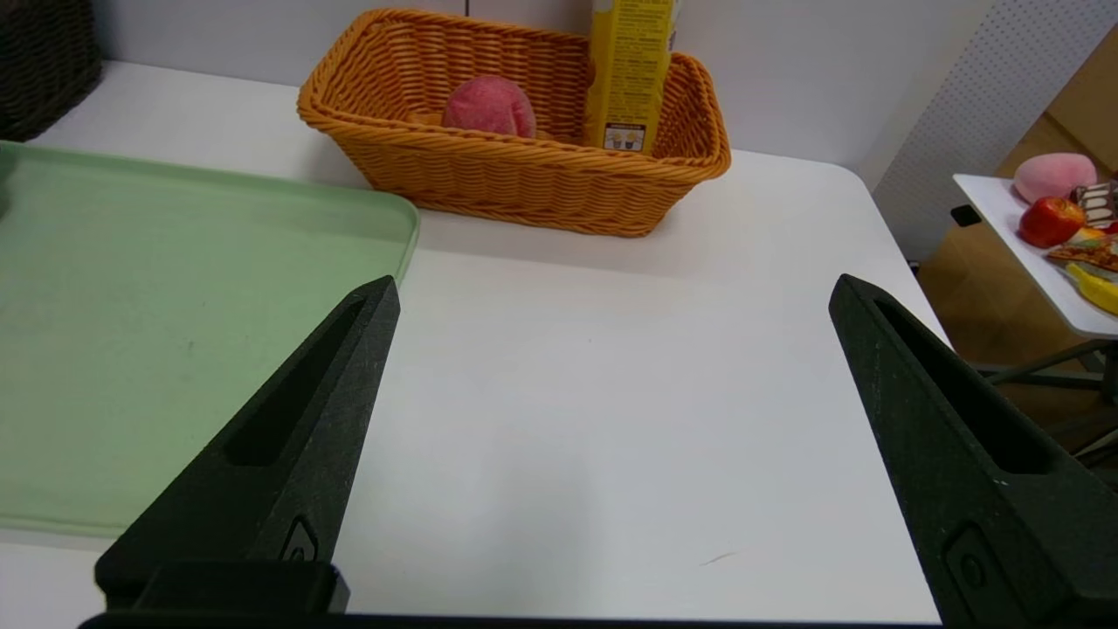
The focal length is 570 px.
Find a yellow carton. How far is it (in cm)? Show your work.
Pixel: (634, 55)
Edge pixels: (589, 71), (664, 77)
Span in the image = √((664 - 589)² + (77 - 71)²) = 75 px
Physical span ≈ 5.5 cm
Distance from the camera = focal length · physical span / span in the image = 570 · 5.5 / 75 = 41.8 cm
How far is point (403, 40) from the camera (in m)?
0.491
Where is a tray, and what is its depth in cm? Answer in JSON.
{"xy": [180, 267], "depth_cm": 37.1}
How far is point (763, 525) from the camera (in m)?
0.303
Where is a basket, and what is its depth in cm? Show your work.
Pixel: (548, 182)
Edge pixels: (300, 91), (729, 157)
Span in the image = √((729 - 300)² + (157 - 91)²) = 434 px
Physical span ≈ 29.3 cm
Distance from the camera = focal length · physical span / span in the image = 570 · 29.3 / 434 = 38.5 cm
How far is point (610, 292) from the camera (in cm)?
41.4
